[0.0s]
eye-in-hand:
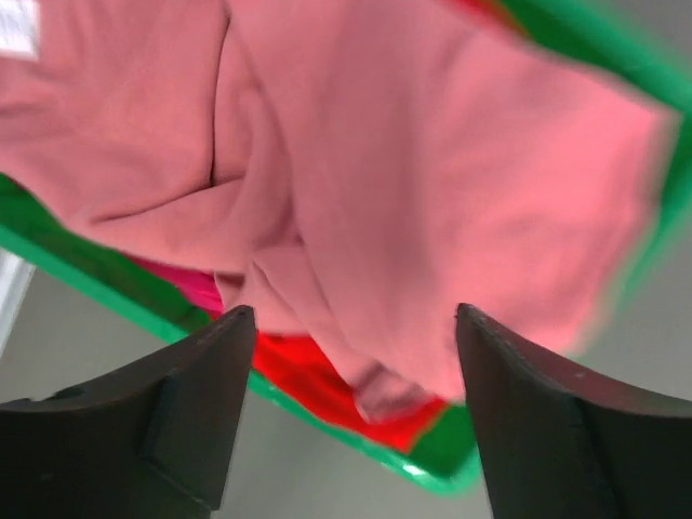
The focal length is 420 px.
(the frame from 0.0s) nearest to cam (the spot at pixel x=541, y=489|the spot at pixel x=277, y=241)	the spot at pixel x=541, y=489
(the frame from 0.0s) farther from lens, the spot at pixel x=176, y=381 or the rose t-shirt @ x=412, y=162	the rose t-shirt @ x=412, y=162
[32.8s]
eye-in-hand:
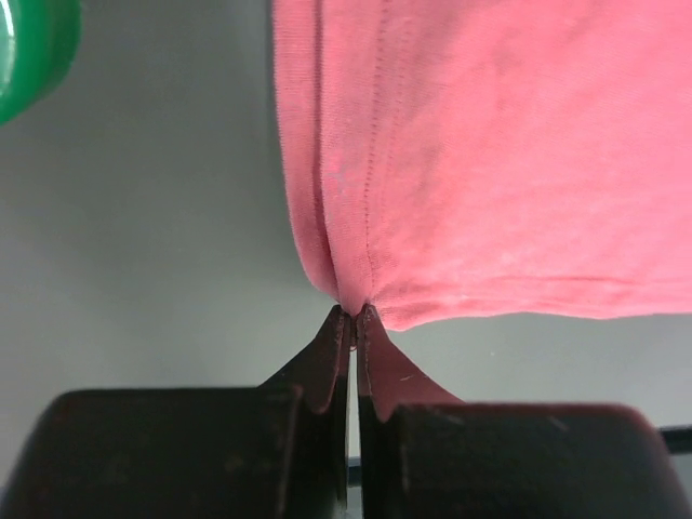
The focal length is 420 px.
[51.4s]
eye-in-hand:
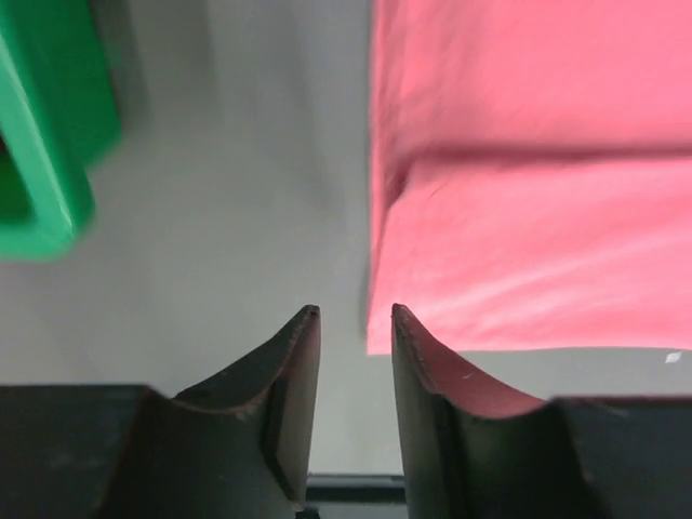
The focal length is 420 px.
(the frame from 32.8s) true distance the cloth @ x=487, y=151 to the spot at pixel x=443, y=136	15 millimetres
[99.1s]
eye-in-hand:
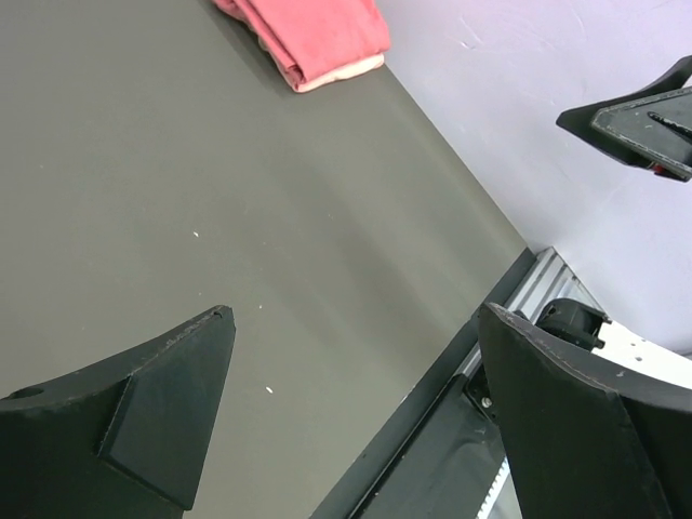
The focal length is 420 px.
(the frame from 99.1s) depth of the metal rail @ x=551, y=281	783 millimetres
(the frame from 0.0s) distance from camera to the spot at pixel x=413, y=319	176 millimetres
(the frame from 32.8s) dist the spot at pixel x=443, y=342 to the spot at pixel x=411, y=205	79 millimetres
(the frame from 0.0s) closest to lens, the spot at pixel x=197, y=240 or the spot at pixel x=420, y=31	the spot at pixel x=420, y=31
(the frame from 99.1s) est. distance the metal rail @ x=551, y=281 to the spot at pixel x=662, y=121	532 millimetres
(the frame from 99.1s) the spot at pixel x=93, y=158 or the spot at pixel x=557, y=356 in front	the spot at pixel x=557, y=356
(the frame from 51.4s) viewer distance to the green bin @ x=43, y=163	109 millimetres
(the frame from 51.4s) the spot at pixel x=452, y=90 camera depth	152 millimetres
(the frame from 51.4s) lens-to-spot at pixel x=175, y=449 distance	39 millimetres
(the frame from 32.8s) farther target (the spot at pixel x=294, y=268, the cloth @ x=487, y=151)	the spot at pixel x=294, y=268
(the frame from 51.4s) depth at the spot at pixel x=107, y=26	146 millimetres
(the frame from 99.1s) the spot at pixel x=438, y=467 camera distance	496 millimetres
